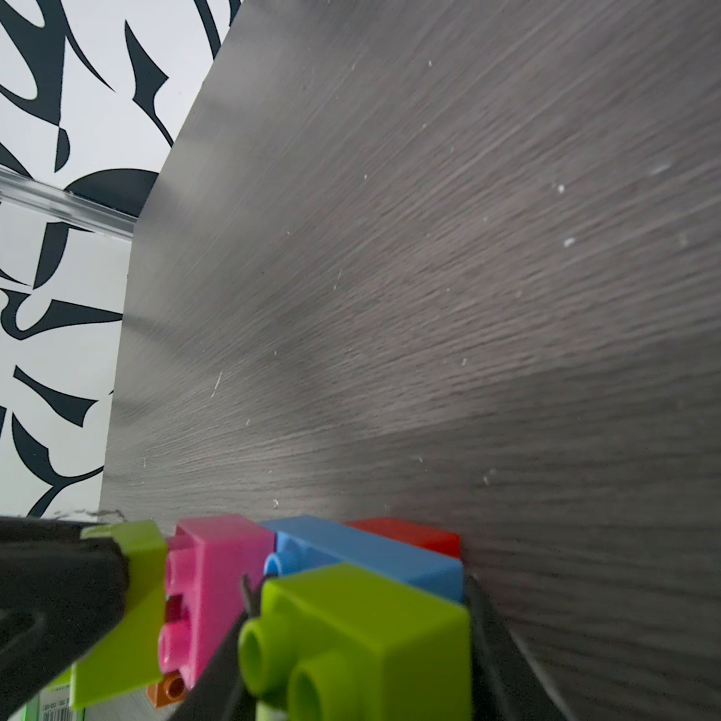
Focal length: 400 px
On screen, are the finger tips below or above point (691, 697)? In the frame, the finger tips are above point (691, 697).
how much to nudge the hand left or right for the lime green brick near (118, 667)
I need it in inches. About 2.3 in left.
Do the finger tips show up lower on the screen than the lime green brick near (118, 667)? No.
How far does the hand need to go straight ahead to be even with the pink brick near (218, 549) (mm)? Estimated 6 mm.
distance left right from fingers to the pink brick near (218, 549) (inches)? Around 1.6 in left.
